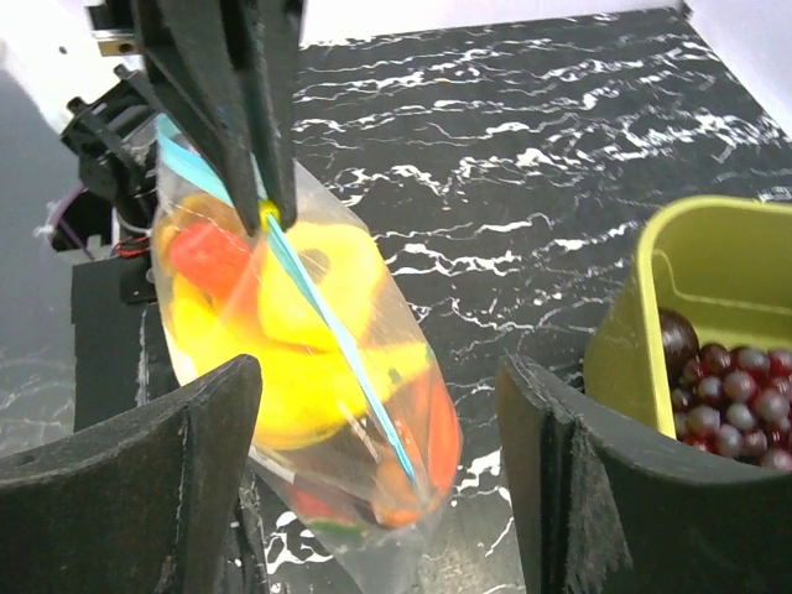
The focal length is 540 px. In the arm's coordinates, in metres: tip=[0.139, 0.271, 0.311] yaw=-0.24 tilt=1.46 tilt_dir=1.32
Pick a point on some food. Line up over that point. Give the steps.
Food: pixel (754, 420)
Spot straight below the gripper: (362, 543)
Offset right in the picture ≈ 0.264 m
Offset up in the picture ≈ 0.060 m
Picture right, in the arm's axes = (cos(yaw), sin(yaw)) = (cos(-0.24), sin(-0.24)) = (0.971, -0.238)
Picture up, in the arm's axes = (-sin(yaw), cos(yaw)) = (0.238, 0.971)
Move = offset right × picture right + offset up × picture up = 0.264 × (0.971, -0.238) + 0.060 × (0.238, 0.971) = (0.271, -0.005) m
New position = tip + move = (0.139, 0.271) + (0.271, -0.005) = (0.410, 0.266) m
Distance to move = √(0.271² + (-0.005)²) = 0.271 m
Lined up already (within 0.02 m)? 0.271 ≥ 0.02, so no
